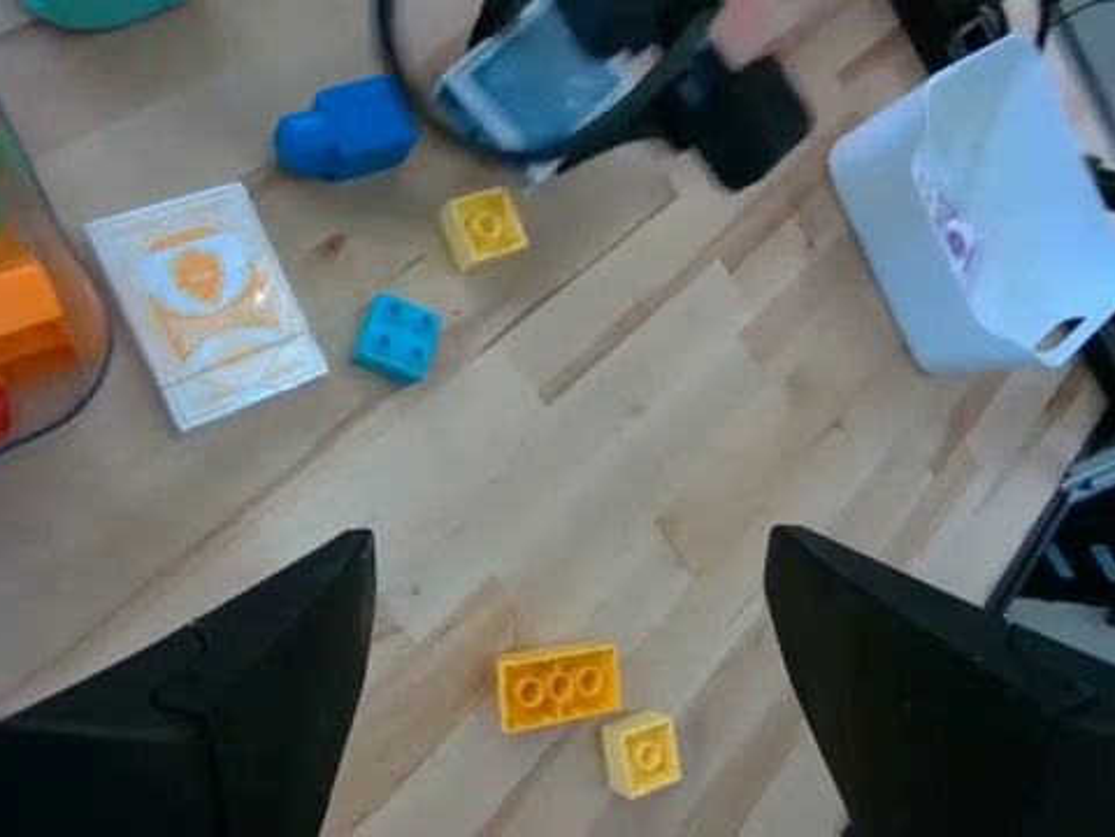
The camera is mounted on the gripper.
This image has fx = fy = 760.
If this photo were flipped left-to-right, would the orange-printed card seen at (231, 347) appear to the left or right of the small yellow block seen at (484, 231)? right
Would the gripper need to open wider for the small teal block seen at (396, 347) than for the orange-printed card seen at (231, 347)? no
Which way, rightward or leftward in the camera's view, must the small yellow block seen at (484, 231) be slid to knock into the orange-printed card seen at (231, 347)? leftward
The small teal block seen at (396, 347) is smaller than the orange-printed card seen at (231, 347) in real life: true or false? true
